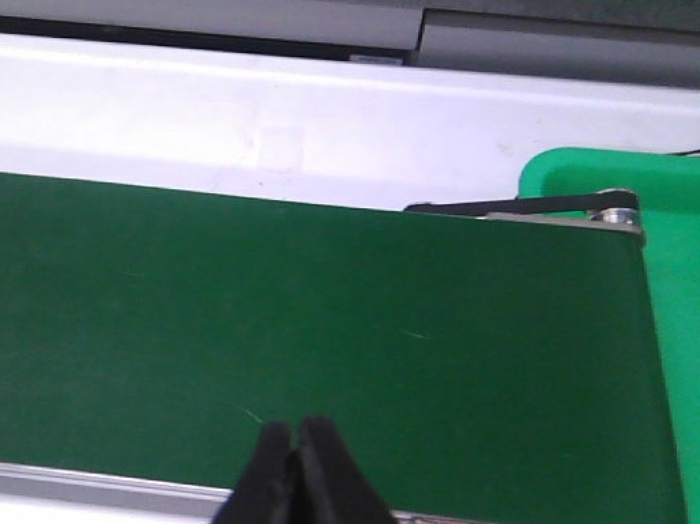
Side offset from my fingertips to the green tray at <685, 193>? 23.3 centimeters right
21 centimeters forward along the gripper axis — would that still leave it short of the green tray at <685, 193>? yes
